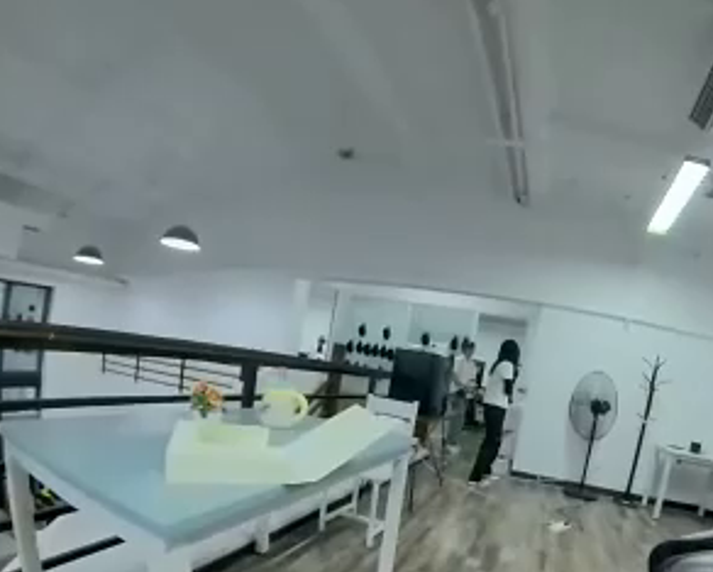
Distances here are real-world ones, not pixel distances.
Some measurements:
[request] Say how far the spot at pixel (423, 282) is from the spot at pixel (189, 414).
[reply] 12.4 feet
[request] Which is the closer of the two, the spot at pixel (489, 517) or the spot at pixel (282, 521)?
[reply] the spot at pixel (282, 521)
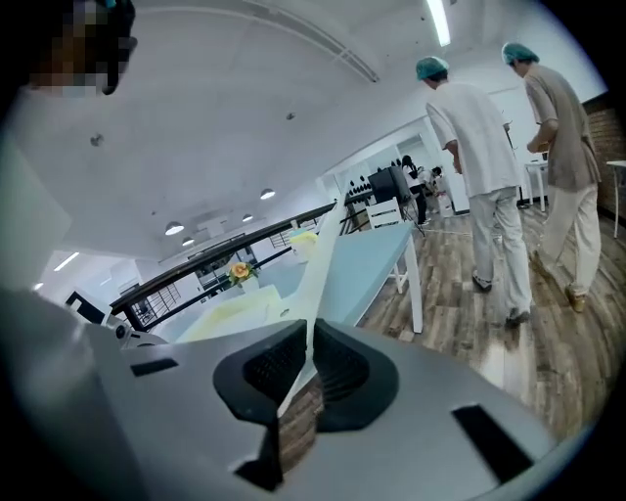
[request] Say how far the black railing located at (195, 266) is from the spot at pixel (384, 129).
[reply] 13.2 feet
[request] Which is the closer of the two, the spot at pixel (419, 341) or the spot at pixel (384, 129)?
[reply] the spot at pixel (419, 341)
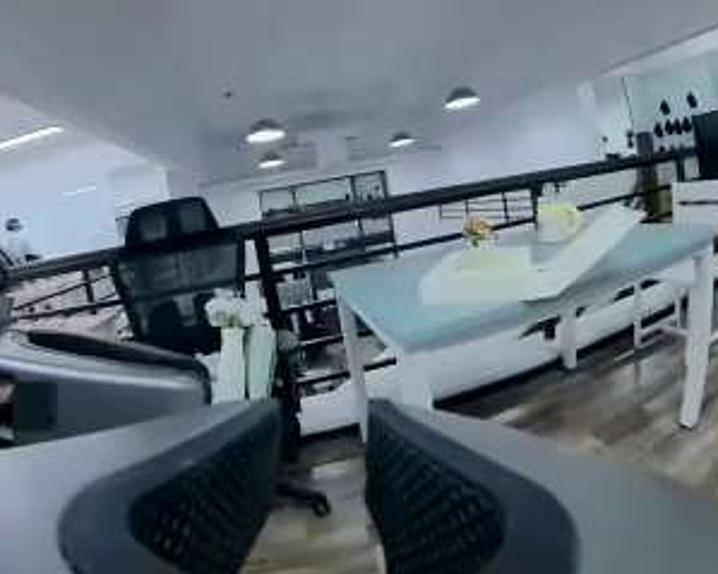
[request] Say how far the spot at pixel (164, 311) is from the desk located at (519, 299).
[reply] 3.8 feet
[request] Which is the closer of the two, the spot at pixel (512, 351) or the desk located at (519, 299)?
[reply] the desk located at (519, 299)
